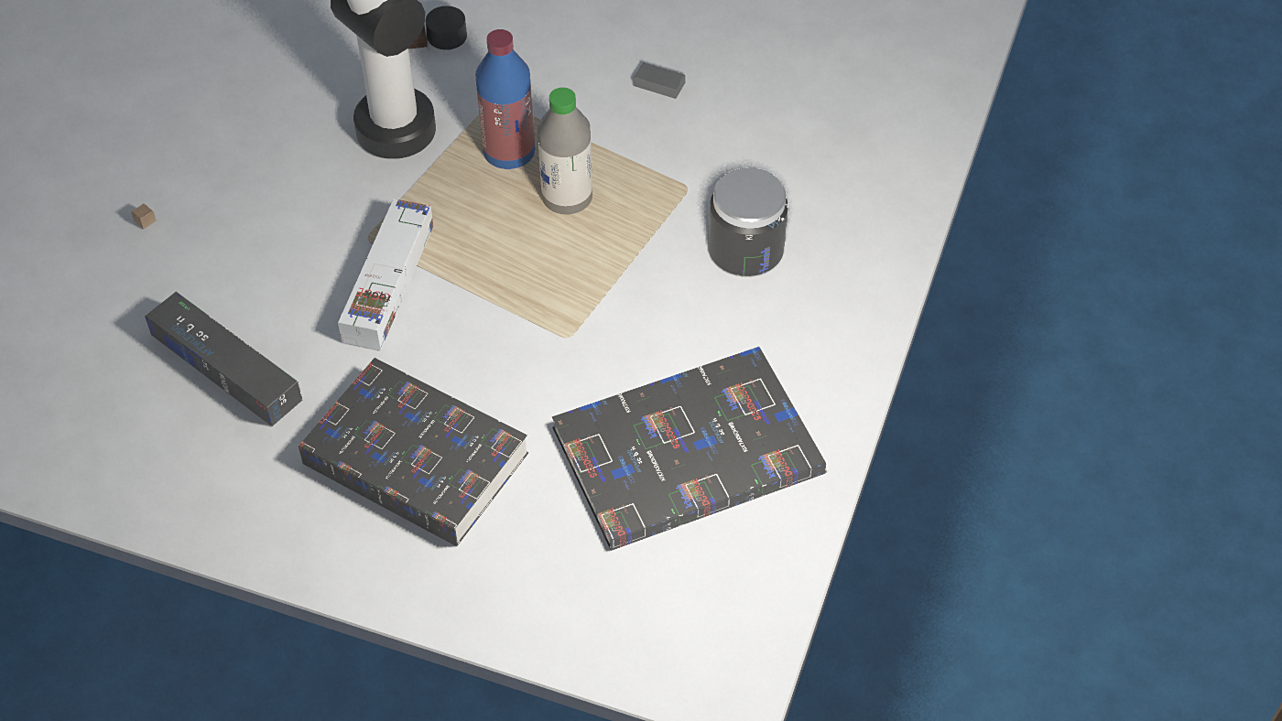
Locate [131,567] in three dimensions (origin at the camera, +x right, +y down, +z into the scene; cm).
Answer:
(-72.6, 29.5, 264.9)

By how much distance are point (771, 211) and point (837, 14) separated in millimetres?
450

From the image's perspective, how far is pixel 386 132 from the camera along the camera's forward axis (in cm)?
222.6

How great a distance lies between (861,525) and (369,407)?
94.9 cm

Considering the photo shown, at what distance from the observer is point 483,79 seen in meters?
2.135

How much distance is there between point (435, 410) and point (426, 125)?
1.381 ft

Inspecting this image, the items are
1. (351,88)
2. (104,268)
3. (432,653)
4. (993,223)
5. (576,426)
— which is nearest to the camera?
(432,653)

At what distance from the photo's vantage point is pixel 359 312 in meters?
2.056

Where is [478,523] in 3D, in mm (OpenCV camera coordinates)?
(-169, 170, 1938)

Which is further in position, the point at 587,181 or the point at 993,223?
the point at 993,223

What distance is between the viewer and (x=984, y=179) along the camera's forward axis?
10.145ft

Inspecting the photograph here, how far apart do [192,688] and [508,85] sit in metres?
0.978

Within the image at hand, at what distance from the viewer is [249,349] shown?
2.030 metres

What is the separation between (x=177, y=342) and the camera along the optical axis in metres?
2.042

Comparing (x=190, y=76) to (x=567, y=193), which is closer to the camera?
(x=567, y=193)

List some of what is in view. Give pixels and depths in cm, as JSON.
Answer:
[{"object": "cap", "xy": [446, 27], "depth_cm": 234.3}, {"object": "book", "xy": [415, 450], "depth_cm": 195.2}]

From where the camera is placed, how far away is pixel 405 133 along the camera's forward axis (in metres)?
2.225

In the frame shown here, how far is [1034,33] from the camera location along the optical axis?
129.98 inches
